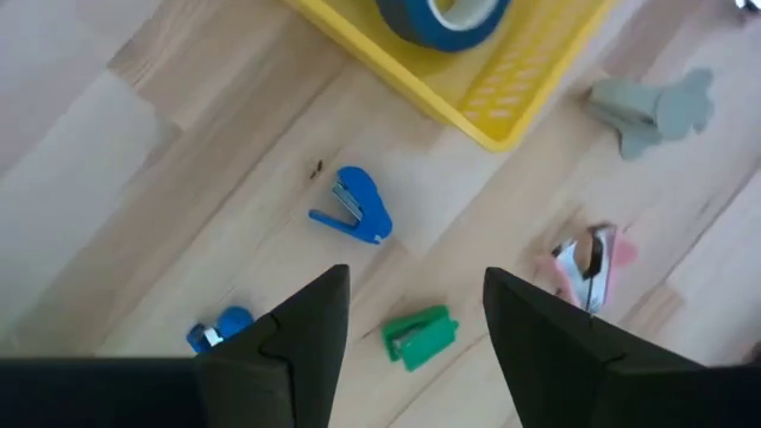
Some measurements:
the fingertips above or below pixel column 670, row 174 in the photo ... Below
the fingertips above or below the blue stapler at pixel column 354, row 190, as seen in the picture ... Below
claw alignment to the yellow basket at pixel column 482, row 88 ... Right by 4.0 cm; up by 4.8 cm
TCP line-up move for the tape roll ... Right by 1.8 cm; up by 7.2 cm
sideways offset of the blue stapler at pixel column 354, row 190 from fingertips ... Left by 2.3 cm
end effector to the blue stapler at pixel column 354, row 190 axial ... 8.2 cm
